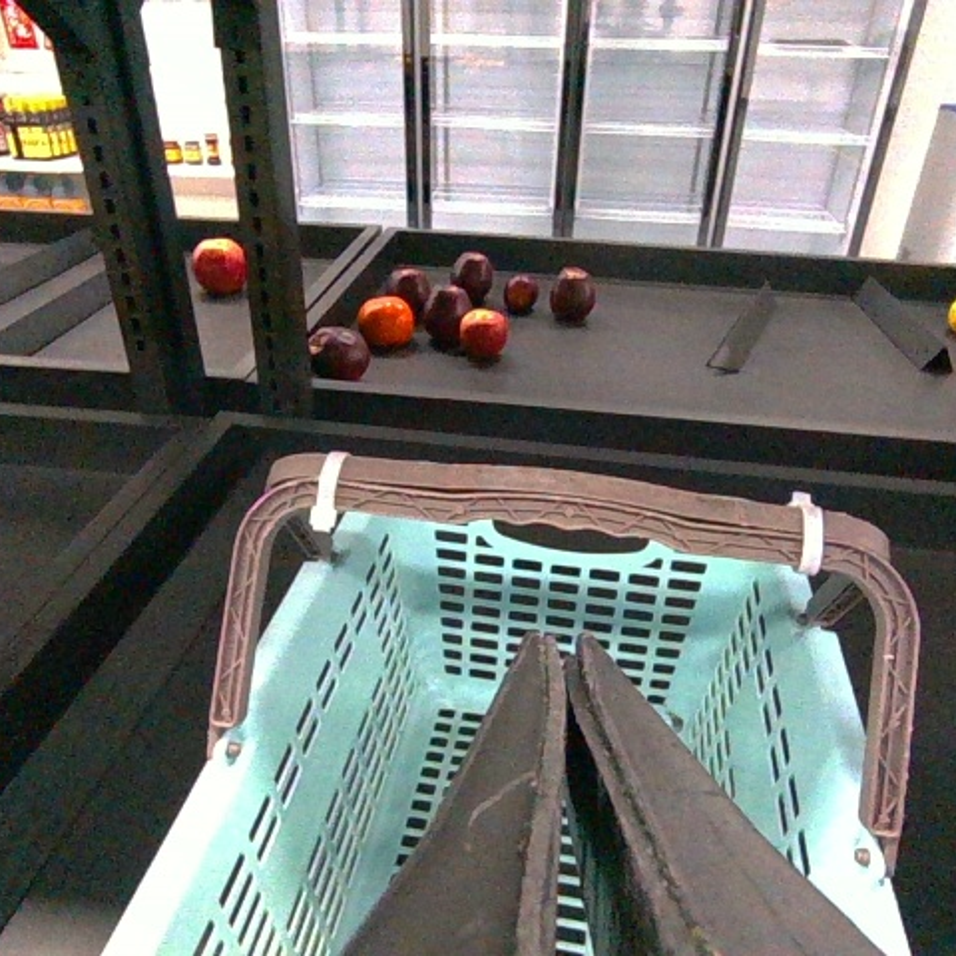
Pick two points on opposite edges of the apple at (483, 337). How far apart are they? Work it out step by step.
Physical size ≈ 7.5 cm
Endpoints: (483, 309), (483, 359)
Size in pixels = 359 - 309 = 50 px
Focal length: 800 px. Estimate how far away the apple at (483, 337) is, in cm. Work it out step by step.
Depth = focal length · physical size / size in pixels = 800 · 7.5 / 50 = 120.0 cm
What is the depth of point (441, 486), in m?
0.337
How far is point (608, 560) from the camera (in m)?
0.551
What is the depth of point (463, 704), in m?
0.616
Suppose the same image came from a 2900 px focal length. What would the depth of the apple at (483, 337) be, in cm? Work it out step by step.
Depth = focal length · physical size / size in pixels = 2900 · 7.5 / 50 = 435.0 cm
